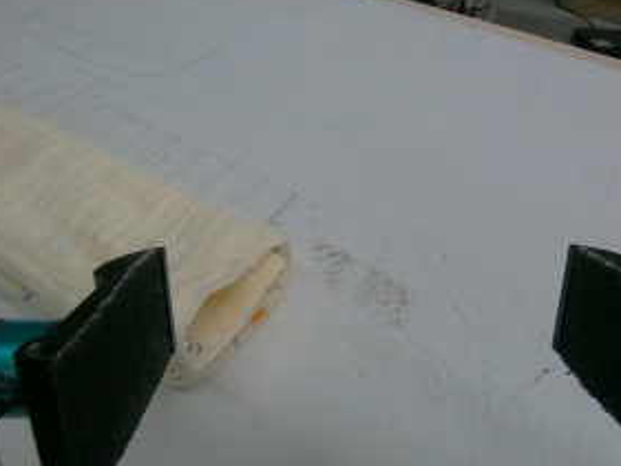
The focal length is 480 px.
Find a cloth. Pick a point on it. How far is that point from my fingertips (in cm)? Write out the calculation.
Where the fingertips would meet: pixel (351, 281), depth ≈ 11.2 cm
Cloth: pixel (5, 191), depth ≈ 19.7 cm
Forward = object depth − fingertip depth = 19.7 − 11.2 = 8.5 cm
Right of the fingertips ≈ -13.6 cm
Down from the fingertips ≈ -3.2 cm
Total distance = √(forward² + right² + down²) = √(8.5² + (-13.6)² + (-3.2)²) = 16.4 cm
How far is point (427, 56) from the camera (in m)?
0.350
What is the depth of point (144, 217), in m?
0.190
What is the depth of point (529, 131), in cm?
28.9
